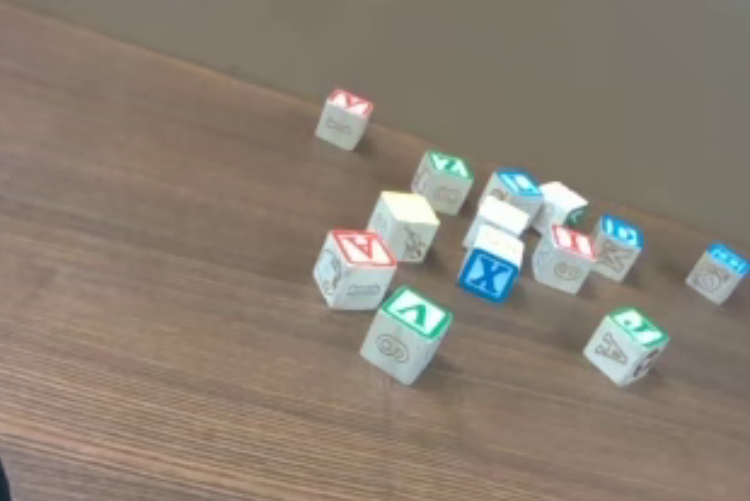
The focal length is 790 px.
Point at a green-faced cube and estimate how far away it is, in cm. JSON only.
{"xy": [625, 344], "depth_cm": 44.2}
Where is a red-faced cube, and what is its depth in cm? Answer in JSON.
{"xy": [567, 250], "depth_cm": 50.0}
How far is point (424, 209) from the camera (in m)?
0.472
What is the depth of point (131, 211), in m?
0.418
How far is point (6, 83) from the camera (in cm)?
48.3
